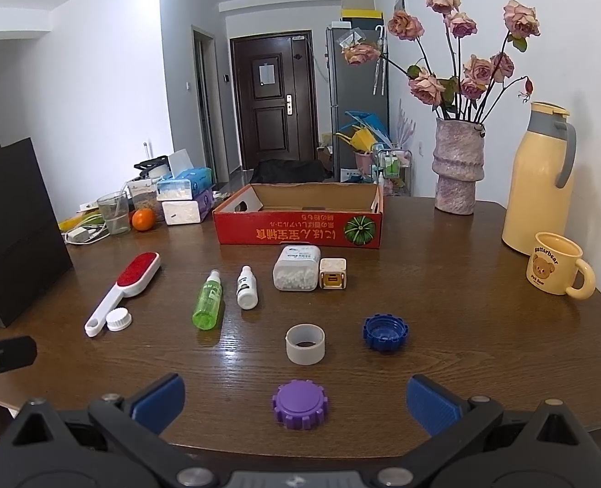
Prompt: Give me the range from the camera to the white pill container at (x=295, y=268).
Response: It's about 50.0cm away.

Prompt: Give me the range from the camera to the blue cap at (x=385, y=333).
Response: It's about 39.6cm away.

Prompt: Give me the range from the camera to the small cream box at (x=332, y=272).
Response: It's about 49.7cm away.

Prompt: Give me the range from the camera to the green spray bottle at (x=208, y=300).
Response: It's about 44.6cm away.

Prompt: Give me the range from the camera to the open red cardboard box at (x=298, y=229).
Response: It's about 64.6cm away.

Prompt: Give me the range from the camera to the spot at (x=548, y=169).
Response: It's about 51.1cm away.

